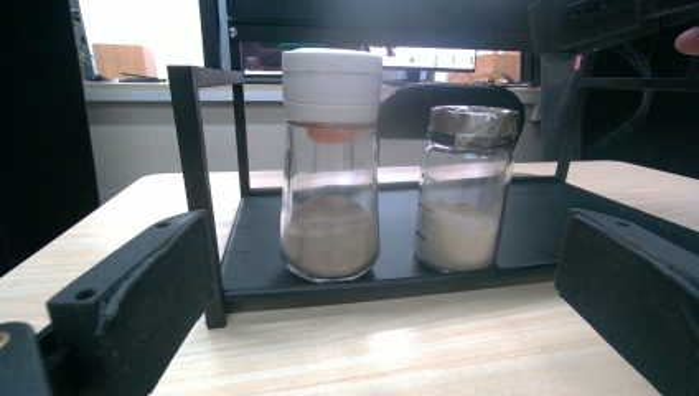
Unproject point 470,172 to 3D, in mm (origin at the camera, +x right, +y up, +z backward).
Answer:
(90, 20, -267)

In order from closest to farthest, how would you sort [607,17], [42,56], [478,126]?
[607,17], [478,126], [42,56]

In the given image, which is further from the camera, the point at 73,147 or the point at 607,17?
the point at 73,147

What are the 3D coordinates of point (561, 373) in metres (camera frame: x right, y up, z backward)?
(0.124, -0.102, -0.208)

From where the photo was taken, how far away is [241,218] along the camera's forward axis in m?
0.394

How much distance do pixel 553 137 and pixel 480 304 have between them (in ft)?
5.209

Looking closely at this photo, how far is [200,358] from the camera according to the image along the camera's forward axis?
0.215m

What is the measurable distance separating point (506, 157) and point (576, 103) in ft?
1.061

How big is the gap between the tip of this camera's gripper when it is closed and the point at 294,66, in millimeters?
137

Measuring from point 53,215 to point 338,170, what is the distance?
140.2 centimetres

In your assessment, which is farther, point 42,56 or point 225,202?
point 42,56

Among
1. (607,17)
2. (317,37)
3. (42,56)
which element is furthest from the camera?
(42,56)

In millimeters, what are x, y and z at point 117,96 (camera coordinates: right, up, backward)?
(-1014, 450, -1557)

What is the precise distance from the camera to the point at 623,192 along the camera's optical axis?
54.6 cm

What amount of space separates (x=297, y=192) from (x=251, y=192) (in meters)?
0.244

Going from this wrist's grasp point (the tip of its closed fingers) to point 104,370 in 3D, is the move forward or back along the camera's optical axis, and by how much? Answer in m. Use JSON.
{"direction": "back", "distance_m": 0.057}

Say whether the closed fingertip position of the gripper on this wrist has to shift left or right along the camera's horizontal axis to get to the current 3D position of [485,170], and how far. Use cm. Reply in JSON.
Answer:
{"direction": "right", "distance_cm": 9.1}

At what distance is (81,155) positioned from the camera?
123.5 cm

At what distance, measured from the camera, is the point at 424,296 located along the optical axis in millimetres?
284

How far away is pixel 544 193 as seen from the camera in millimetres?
496

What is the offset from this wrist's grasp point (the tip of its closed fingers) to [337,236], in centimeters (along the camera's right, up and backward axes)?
(-1.8, -1.8, -13.6)

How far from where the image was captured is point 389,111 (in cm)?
118.5

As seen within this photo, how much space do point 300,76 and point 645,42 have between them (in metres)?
1.900

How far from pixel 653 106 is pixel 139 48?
92.51 inches

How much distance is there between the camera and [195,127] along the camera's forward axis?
0.659 ft

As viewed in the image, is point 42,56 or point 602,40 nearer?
point 602,40

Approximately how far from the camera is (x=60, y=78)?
1.167 metres
